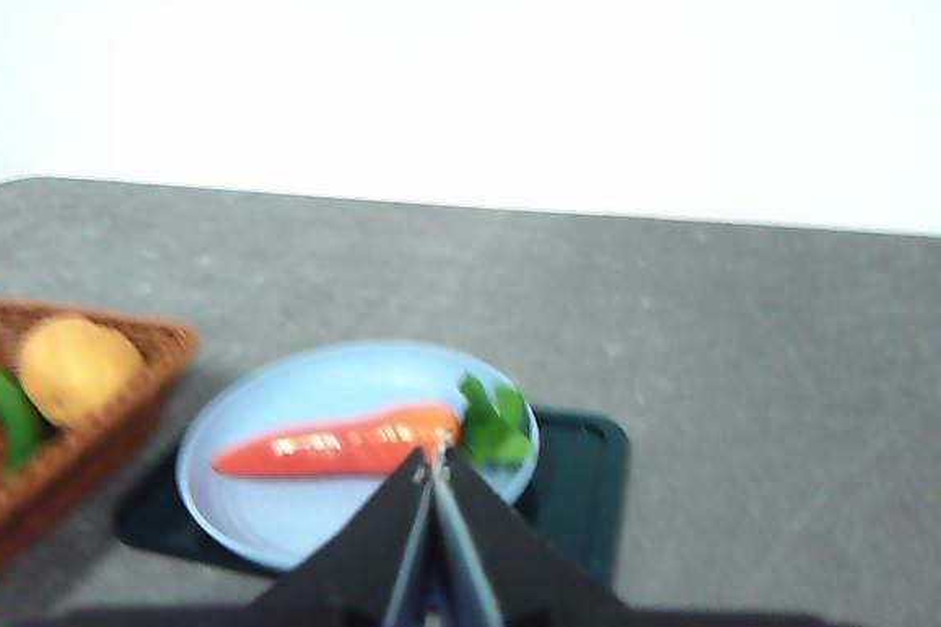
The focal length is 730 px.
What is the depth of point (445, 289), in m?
0.64
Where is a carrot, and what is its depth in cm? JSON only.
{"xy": [372, 443], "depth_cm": 40.1}
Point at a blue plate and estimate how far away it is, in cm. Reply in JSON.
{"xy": [269, 520], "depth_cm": 39.5}
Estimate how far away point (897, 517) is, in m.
0.39
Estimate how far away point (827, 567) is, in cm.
36.1
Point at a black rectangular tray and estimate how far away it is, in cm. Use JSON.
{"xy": [570, 500], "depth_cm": 40.4}
